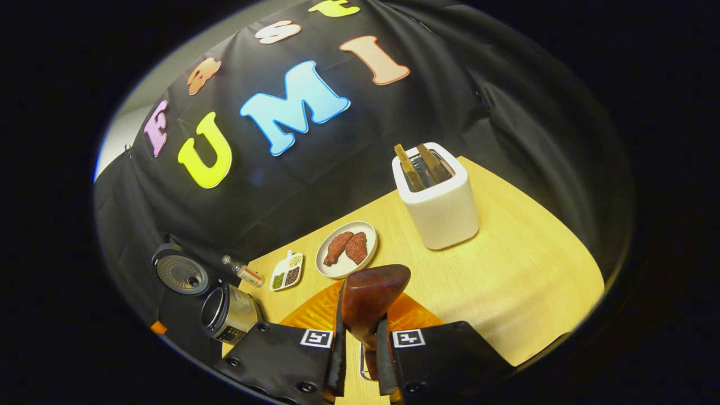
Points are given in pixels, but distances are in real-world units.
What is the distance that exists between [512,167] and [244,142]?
44.90 inches

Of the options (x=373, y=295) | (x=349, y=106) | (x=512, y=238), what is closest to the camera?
(x=373, y=295)

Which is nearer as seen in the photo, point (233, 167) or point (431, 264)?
point (431, 264)

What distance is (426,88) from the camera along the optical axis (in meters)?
0.541

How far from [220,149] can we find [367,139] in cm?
62.8

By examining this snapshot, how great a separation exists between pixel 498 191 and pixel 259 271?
0.952m

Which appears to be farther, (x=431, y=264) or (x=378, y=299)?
(x=431, y=264)

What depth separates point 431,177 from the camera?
26.6 cm

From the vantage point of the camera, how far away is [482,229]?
30.5 cm

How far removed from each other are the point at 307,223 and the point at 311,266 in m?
0.291

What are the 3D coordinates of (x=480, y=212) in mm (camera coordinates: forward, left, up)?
(338, -264, -15)

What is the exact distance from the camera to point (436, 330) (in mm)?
61

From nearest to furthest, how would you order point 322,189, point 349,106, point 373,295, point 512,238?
point 373,295
point 512,238
point 349,106
point 322,189

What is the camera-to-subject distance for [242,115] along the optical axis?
1.705ft

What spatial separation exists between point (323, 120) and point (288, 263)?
60.3cm

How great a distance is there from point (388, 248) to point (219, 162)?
2.557 ft

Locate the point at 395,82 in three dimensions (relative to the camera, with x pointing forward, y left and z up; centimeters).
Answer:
(52.9, -13.2, 54.0)

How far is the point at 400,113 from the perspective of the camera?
23.20 inches

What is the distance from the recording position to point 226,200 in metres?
0.673

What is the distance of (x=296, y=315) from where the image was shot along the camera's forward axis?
0.080 m

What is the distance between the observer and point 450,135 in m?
0.642

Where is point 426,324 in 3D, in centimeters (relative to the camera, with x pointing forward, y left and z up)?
(7.3, -3.5, -7.2)

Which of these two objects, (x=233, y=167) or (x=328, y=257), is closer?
(x=328, y=257)
